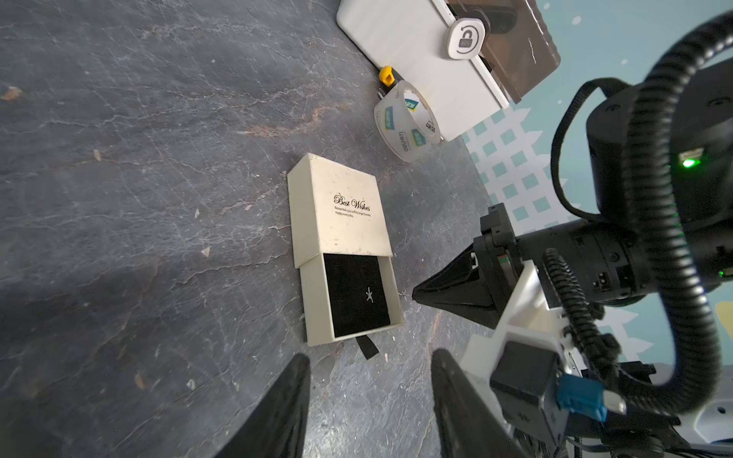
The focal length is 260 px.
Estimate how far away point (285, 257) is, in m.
0.195
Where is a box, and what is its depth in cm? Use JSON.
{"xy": [342, 249], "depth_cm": 19.0}
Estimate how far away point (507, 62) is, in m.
0.417
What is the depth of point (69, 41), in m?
0.150
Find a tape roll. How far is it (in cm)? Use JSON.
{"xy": [408, 129], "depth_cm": 35.8}
